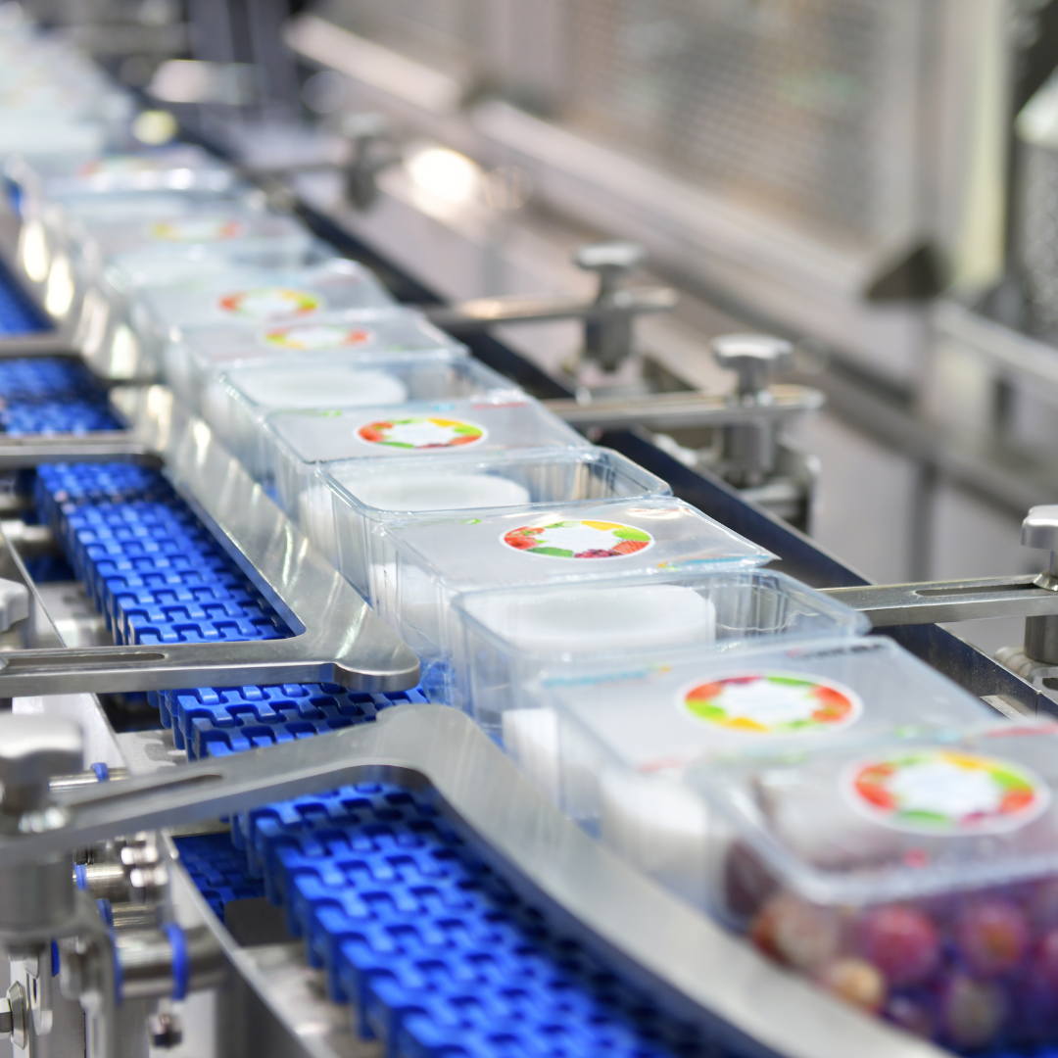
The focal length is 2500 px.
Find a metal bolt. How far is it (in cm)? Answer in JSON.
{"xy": [609, 292], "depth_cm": 131.3}
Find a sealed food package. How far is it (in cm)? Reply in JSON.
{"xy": [708, 728], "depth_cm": 73.2}
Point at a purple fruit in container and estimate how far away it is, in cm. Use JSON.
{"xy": [796, 933], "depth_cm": 67.7}
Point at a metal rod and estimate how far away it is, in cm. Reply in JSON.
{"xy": [684, 409], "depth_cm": 109.5}
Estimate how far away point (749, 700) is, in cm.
74.8
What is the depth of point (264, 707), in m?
0.837
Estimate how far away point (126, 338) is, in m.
1.171
